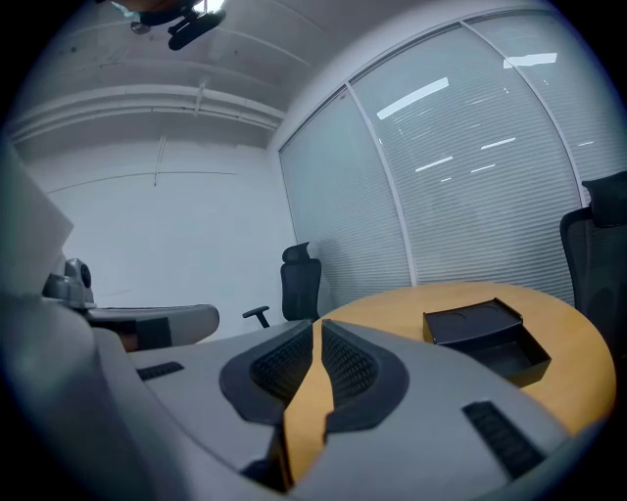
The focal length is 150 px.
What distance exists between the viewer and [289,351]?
0.078 meters

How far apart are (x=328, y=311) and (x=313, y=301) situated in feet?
1.293

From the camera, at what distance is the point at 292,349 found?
0.080 metres

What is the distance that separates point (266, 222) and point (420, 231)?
1.399 metres

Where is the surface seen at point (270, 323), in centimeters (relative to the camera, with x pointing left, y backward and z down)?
(46.3, -134.7, 75.1)

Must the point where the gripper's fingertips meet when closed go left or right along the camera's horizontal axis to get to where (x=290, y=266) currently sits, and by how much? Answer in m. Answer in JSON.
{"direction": "left", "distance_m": 0.233}

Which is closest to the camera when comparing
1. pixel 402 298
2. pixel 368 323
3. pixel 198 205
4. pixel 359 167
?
pixel 368 323

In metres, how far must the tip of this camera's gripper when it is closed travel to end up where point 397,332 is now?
0.460

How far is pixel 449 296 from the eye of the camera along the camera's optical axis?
501 millimetres

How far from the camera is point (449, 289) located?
56.1 cm

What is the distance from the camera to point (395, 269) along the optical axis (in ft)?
2.881

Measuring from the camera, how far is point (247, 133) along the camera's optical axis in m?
1.606

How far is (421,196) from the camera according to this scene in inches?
27.52

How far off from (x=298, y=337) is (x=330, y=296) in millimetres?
1305

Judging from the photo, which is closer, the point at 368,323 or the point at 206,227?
the point at 368,323

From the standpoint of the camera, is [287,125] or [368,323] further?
[287,125]

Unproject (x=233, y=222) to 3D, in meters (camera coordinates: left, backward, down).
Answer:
(0.822, -1.331, -0.252)

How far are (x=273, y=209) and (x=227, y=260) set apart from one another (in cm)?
74.9

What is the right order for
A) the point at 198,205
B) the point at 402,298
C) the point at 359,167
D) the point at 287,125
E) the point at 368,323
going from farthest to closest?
the point at 287,125 > the point at 198,205 > the point at 359,167 > the point at 402,298 > the point at 368,323

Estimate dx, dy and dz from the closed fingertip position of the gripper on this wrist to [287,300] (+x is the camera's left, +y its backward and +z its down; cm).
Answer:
(25.5, -114.2, 41.2)

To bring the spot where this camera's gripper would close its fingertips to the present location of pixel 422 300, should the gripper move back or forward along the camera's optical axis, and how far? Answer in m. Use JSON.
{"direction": "forward", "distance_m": 0.448}

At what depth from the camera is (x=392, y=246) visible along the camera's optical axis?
2.877ft

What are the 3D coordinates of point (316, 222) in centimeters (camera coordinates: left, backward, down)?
(0.4, -130.9, -23.0)

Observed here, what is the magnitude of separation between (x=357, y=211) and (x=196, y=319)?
3.452 feet

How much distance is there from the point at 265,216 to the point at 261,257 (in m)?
0.456

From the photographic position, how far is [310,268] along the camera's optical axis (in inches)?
44.63

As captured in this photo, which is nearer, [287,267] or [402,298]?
[402,298]
